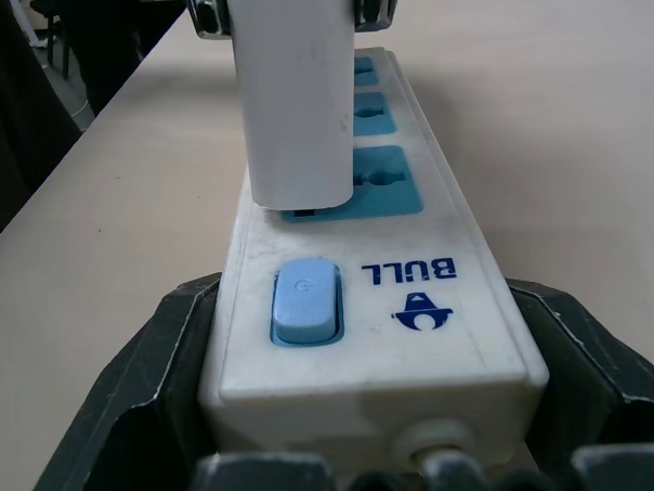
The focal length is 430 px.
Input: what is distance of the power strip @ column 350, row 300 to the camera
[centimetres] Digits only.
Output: 7.4
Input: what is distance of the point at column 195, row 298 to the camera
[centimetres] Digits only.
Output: 7.6
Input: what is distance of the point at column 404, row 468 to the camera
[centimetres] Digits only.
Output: 7.0
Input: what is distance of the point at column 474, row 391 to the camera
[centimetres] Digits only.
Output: 6.3
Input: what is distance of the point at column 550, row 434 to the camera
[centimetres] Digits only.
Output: 6.7
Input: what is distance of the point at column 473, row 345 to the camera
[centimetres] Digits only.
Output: 6.7
